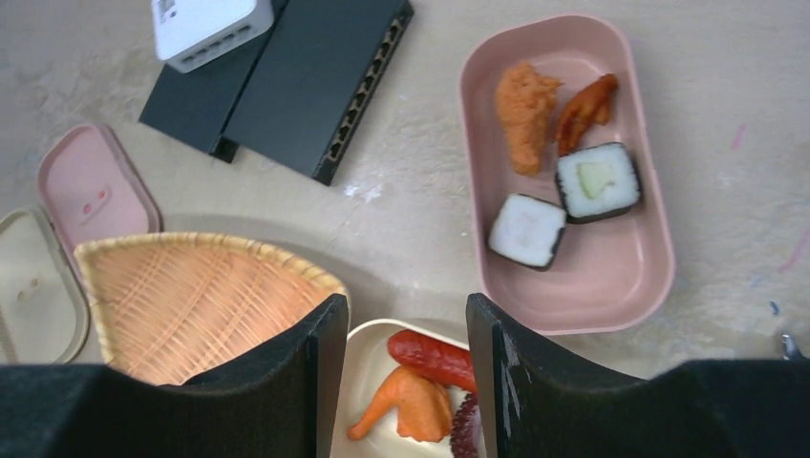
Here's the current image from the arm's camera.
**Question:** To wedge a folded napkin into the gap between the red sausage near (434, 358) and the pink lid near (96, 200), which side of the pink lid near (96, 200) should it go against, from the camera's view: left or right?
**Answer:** right

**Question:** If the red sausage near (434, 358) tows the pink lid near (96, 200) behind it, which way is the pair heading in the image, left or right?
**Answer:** right

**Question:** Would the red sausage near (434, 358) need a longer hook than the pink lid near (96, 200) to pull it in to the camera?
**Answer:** no

